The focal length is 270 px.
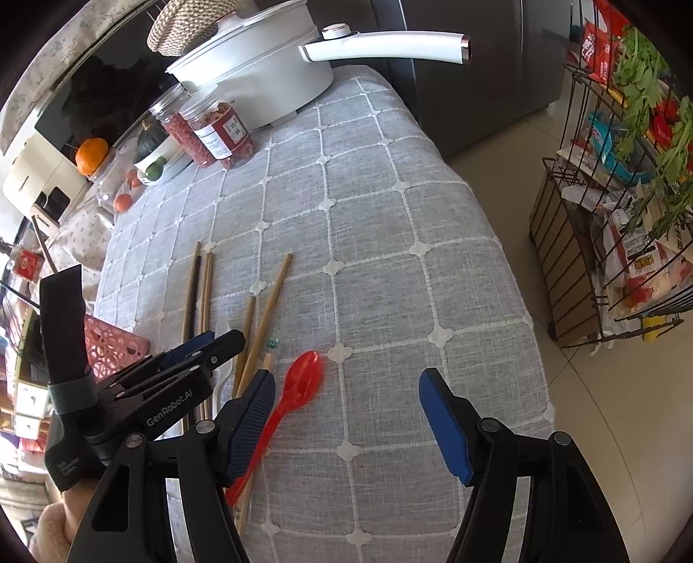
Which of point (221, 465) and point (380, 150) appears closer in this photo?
point (221, 465)

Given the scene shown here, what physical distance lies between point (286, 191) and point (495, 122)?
0.655 m

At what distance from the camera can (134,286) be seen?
297 mm

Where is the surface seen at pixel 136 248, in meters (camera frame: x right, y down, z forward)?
(-0.346, -0.092, 0.327)

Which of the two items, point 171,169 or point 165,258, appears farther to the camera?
point 171,169

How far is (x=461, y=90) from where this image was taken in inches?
15.26

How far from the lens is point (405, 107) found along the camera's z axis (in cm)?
27.1

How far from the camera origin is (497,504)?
0.042 m

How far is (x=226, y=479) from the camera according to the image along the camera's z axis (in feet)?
0.193

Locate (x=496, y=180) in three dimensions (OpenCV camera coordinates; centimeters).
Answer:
(36.3, -30.6, 53.2)

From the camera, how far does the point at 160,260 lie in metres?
0.294

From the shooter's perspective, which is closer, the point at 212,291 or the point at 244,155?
the point at 212,291

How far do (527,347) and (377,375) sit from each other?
108mm

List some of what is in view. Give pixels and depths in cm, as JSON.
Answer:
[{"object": "white spoon", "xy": [221, 379], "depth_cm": 21.0}, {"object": "loose chopsticks", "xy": [269, 303], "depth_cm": 21.6}, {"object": "red spoon", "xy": [299, 389], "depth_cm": 18.3}]

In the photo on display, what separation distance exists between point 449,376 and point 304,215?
7.47 inches

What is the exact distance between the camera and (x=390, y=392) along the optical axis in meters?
0.171

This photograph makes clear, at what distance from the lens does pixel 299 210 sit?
9.78 inches

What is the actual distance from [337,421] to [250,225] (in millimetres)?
211
